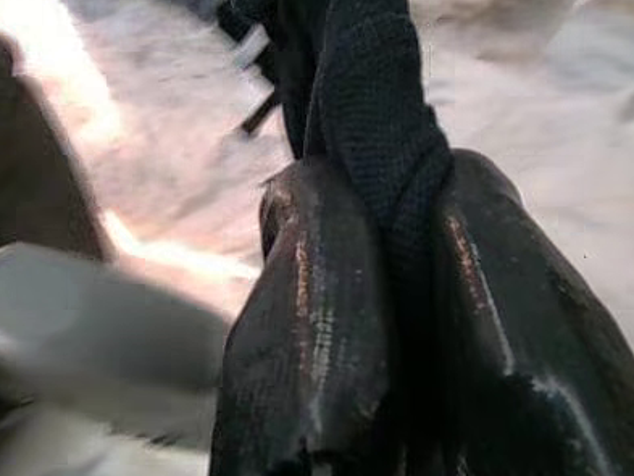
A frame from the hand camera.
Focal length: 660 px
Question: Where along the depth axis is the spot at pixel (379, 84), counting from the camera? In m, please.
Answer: It's 0.080 m away.

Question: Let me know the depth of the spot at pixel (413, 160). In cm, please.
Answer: It's 7.5 cm away.

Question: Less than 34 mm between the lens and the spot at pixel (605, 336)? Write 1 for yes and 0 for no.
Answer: 0

